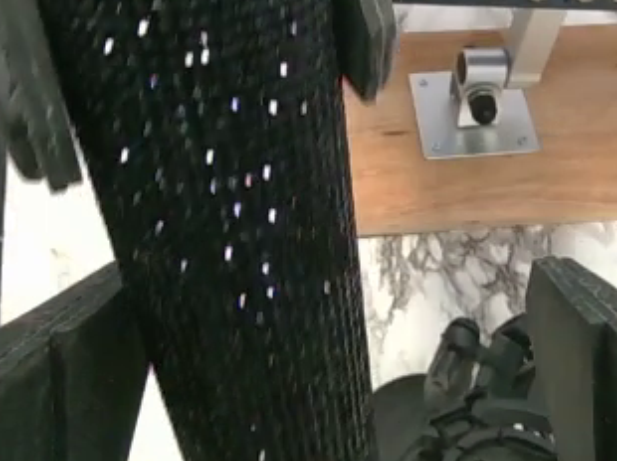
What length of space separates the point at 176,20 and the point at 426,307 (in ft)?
1.720

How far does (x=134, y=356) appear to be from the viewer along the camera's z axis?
5.24 inches

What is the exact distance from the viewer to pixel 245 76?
0.095 metres

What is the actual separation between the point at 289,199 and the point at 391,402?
1.507 feet

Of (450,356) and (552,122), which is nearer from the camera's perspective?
(450,356)

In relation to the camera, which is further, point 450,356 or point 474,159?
point 474,159

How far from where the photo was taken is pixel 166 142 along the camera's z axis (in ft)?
0.320

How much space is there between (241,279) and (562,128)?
0.611 m

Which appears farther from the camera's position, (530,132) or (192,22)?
(530,132)

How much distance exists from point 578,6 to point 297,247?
1.035 feet

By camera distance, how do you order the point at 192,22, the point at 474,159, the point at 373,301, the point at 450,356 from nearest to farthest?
the point at 192,22, the point at 450,356, the point at 373,301, the point at 474,159

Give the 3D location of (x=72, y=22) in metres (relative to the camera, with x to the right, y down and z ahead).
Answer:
(-0.027, -0.024, 0.091)

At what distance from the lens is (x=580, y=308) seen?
0.357 ft

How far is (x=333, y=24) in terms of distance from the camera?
0.338 feet

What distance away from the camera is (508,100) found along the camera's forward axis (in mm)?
681

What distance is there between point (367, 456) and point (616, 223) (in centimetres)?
54.0

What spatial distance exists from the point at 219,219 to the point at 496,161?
576mm

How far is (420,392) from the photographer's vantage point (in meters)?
0.546

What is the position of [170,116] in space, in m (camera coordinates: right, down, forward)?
(-0.017, -0.014, 0.095)

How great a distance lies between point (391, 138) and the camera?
26.40 inches

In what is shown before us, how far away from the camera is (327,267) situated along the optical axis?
117mm

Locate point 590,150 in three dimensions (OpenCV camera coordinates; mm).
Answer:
(243, -69, 653)

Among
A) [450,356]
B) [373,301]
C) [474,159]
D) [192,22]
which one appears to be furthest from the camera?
[474,159]
